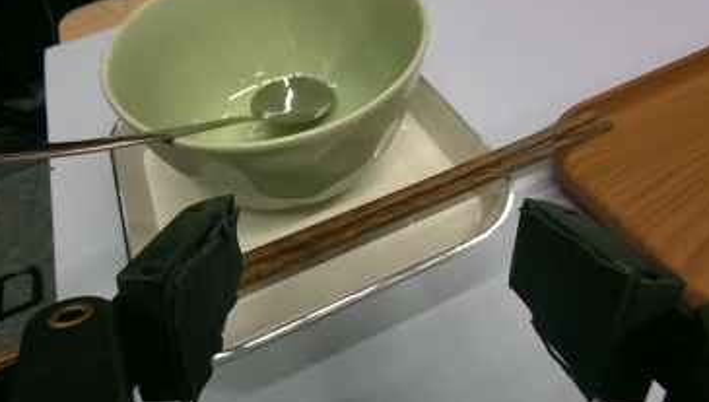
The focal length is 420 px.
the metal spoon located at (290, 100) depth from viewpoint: 20.5 centimetres.
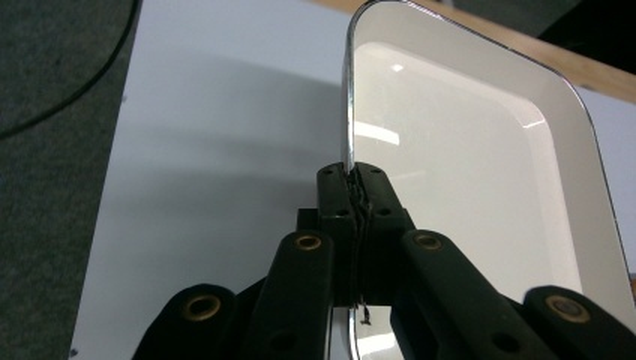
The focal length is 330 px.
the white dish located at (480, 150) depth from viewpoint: 21.8 centimetres.
